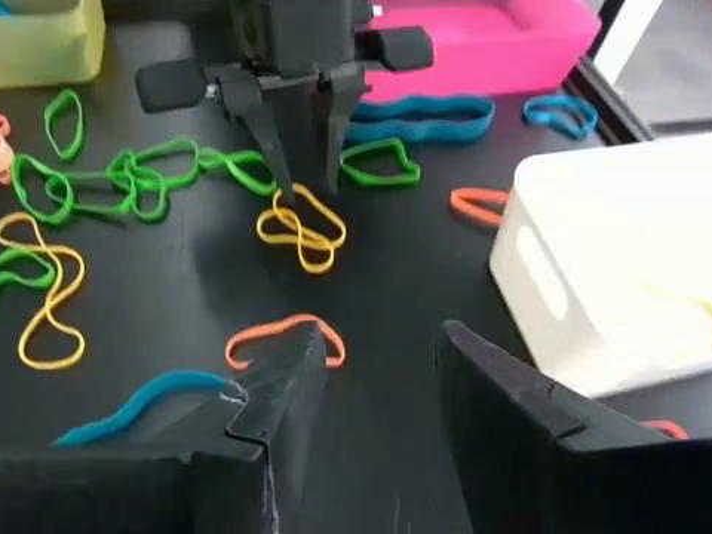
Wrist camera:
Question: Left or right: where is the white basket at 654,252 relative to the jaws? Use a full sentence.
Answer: Relative to the end effector, the white basket at 654,252 falls on the right.

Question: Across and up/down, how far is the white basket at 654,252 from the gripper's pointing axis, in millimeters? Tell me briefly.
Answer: You'd move 224 mm to the right and 62 mm down.

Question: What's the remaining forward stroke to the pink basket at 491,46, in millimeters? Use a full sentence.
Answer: The remaining forward travel before the fingers are even with the pink basket at 491,46 is 370 mm.

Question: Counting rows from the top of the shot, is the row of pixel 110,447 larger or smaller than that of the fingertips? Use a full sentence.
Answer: The row number is larger for pixel 110,447.

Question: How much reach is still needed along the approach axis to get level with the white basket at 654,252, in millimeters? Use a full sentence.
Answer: Along the gripper's pointing direction, the white basket at 654,252 lies ahead of the fingertips by 242 mm.

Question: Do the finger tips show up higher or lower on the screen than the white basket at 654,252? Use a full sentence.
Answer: In the frame, the finger tips appear lower than the white basket at 654,252.

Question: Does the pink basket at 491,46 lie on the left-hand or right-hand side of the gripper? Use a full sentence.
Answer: Aligning the TCP with the pink basket at 491,46 requires a shift to the right.

